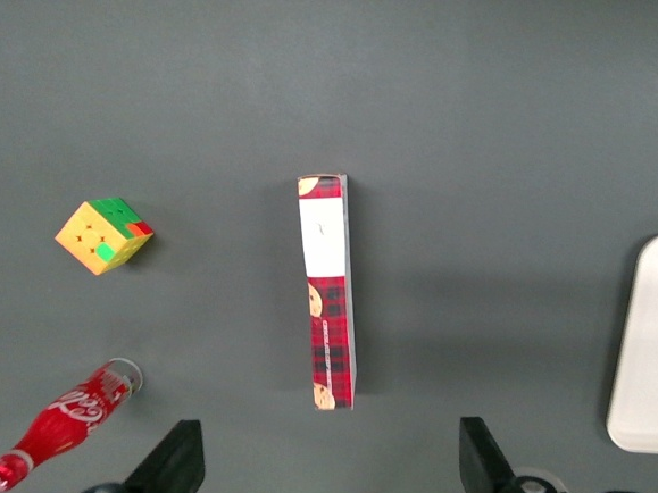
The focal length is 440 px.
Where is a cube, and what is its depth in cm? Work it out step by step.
Pixel: (102, 235)
Edge pixels: (78, 259), (129, 208)
Apparent span = √((129 − 78)² + (259 − 208)²) = 72 px
Actual span ≈ 7.6 cm
Distance from the camera = focal length × actual span ÷ apparent span = 440 × 7.6 ÷ 72 = 46.4 cm
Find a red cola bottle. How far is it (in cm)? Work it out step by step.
Pixel: (61, 415)
Edge pixels: (48, 406), (78, 444)
Apparent span = √((78 − 48)² + (444 − 406)²) = 48 px
Actual span ≈ 5.0 cm
Distance from the camera = focal length × actual span ÷ apparent span = 440 × 5.0 ÷ 48 = 45.8 cm
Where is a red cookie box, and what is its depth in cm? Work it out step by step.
Pixel: (331, 308)
Edge pixels: (321, 175), (333, 409)
Apparent span = √((333 − 321)² + (409 − 175)²) = 234 px
Actual span ≈ 23.4 cm
Distance from the camera = focal length × actual span ÷ apparent span = 440 × 23.4 ÷ 234 = 44.0 cm
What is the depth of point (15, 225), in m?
0.514
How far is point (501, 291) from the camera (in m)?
0.501
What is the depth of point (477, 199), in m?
0.475
